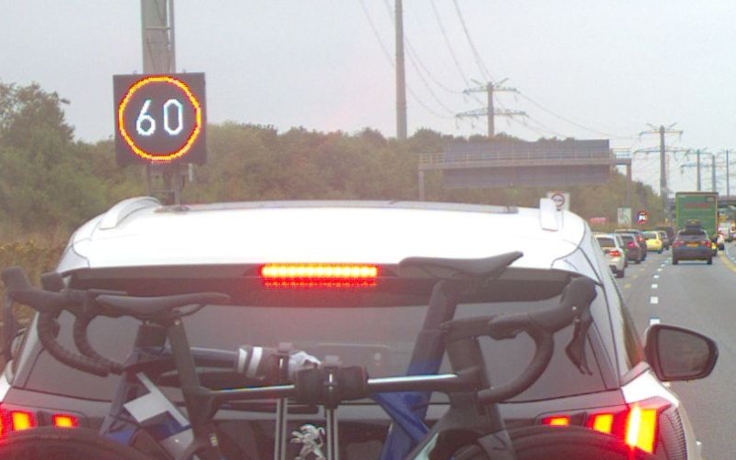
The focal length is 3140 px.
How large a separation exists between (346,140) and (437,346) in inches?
17.1

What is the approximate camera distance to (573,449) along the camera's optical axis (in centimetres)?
644

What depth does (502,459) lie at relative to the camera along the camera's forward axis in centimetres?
593

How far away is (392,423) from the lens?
5.96 m

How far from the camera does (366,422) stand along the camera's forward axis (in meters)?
5.90

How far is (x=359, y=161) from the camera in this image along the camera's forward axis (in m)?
5.84

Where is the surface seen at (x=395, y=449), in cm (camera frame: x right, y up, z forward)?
(5, -44, 636)

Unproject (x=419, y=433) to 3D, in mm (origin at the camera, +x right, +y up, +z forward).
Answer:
(100, -395, 6098)

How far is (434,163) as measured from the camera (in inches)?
235

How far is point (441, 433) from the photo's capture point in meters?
6.11

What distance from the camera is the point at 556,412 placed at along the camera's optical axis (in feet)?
20.2

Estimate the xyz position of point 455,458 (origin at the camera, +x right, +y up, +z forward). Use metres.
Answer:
(0.16, -0.43, 5.91)

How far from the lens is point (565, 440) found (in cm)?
645
